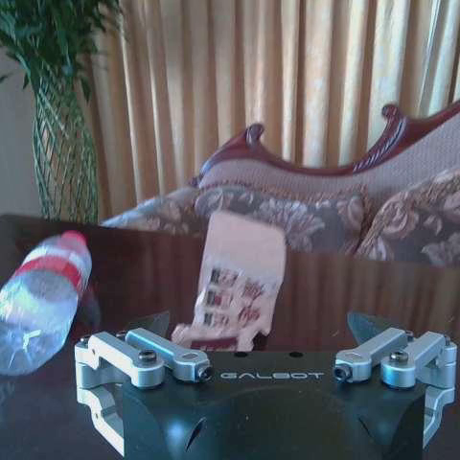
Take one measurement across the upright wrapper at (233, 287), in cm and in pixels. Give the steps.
Actual size ~ 6.8 cm
Opposite edges: (199, 276), (275, 301)
Size in the image = sqrt((275 - 199)**2 + (301 - 276)**2) = 80 px
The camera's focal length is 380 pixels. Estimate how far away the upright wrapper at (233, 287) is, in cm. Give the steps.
Depth = focal length * actual size / size in the image = 380 * 6.8 / 80 = 32.3 cm
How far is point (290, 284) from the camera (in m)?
0.407
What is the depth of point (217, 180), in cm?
165.4
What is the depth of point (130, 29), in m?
2.275
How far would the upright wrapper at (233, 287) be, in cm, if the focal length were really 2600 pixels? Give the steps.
Depth = focal length * actual size / size in the image = 2600 * 6.8 / 80 = 221.0 cm
